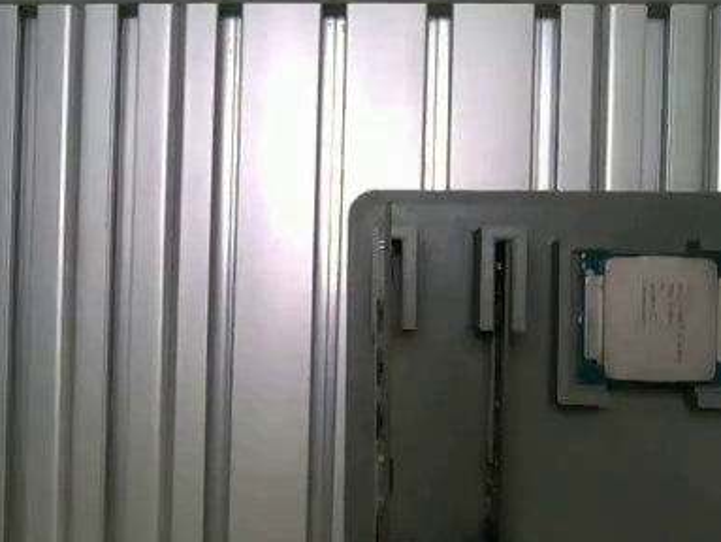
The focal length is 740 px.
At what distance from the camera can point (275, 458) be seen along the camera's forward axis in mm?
275

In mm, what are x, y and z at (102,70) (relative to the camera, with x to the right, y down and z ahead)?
(-100, -77, 284)

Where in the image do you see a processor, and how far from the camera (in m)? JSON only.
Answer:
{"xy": [661, 318], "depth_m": 0.254}

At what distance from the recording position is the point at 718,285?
10.03 inches

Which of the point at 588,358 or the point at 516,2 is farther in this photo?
the point at 516,2

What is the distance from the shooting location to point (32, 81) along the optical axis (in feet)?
0.951

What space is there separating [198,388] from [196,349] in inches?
0.59

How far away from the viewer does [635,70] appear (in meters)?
0.279

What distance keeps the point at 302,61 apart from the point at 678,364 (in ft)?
0.568

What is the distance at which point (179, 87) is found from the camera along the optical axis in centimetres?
28.5

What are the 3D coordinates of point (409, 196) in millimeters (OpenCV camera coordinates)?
(18, -27, 273)

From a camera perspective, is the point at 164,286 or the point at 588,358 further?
the point at 164,286

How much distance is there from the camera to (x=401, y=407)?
26.8 cm

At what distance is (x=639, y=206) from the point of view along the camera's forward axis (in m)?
0.269

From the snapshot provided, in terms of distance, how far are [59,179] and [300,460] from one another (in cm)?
14.2

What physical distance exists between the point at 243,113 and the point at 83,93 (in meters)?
0.063

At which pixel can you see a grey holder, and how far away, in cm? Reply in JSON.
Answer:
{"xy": [629, 497], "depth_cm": 26.5}

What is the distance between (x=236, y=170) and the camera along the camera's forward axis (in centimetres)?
28.3
